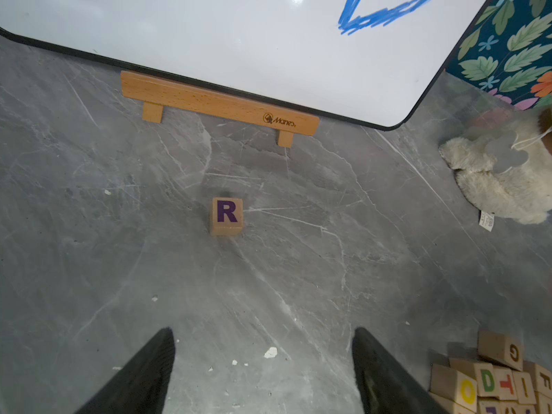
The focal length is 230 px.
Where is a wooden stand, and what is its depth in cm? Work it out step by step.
Position in the image: (159, 92)
Opposite edges: (122, 91), (294, 133)
Apparent span = √((294 - 122)² + (133 - 91)²) = 177 px
Physical span ≈ 16.5 cm
Distance from the camera = focal length · physical span / apparent span = 230 · 16.5 / 177 = 21.4 cm
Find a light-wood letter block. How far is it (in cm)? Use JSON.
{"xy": [454, 385], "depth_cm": 24.3}
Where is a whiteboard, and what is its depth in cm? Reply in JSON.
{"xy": [350, 59], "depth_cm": 23.2}
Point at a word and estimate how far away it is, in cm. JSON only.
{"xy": [385, 16], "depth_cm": 21.2}
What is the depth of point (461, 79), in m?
0.52
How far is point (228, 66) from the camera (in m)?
0.22
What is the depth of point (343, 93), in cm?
25.4
